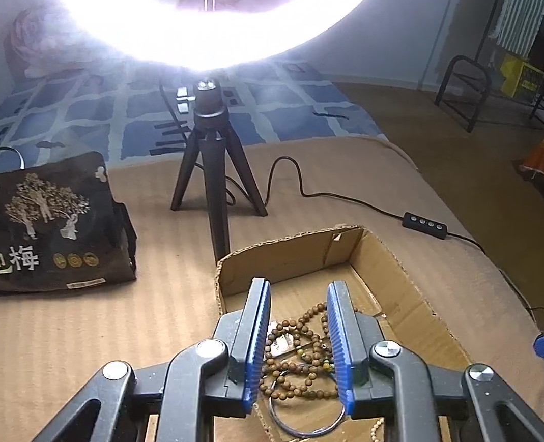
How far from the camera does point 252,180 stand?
1.185 feet

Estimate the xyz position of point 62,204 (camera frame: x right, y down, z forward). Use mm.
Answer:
(-195, -13, 244)

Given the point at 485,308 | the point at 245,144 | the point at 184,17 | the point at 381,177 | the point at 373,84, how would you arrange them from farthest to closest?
the point at 373,84, the point at 245,144, the point at 381,177, the point at 485,308, the point at 184,17

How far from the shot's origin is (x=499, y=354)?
28.2cm

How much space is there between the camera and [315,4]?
18.6cm

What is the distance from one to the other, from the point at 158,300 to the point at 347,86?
1.712 metres

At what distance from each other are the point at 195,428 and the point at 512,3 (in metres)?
2.044

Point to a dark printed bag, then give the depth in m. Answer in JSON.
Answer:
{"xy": [31, 230], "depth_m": 0.244}

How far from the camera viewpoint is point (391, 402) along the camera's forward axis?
6.4 centimetres

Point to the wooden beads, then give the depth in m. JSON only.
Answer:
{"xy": [296, 362], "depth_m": 0.271}

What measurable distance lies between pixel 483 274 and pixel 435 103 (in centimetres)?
171.8

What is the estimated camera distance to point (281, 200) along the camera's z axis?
1.424 feet

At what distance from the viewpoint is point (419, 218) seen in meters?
0.418

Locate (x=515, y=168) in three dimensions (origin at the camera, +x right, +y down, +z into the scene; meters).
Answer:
(1.314, -0.279, 1.313)

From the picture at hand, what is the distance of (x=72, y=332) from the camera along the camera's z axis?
0.263 m

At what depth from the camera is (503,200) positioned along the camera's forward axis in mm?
1089

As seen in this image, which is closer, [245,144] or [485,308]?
[485,308]

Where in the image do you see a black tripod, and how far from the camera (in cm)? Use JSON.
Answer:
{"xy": [215, 174], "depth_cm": 28.7}

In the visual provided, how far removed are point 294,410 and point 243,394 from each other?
212 millimetres

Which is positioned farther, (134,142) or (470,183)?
(470,183)
